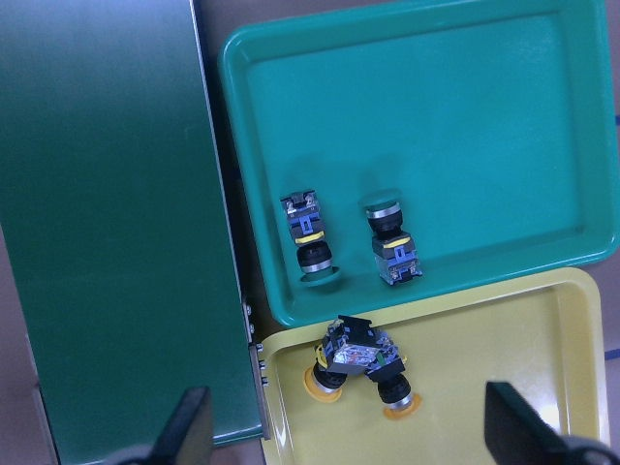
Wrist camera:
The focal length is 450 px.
3D distance between the spot at (281, 128) and the spot at (306, 291): 147 millimetres
distance camera to the spot at (274, 143): 388 millimetres
the spot at (281, 128) depth (from camera): 387 millimetres
Euclidean distance the spot at (274, 143) to the spot at (570, 199): 287 millimetres
the spot at (477, 225) range from camera: 422 millimetres
the spot at (313, 354) observed depth: 417 millimetres
estimated depth of the spot at (306, 291): 410 millimetres
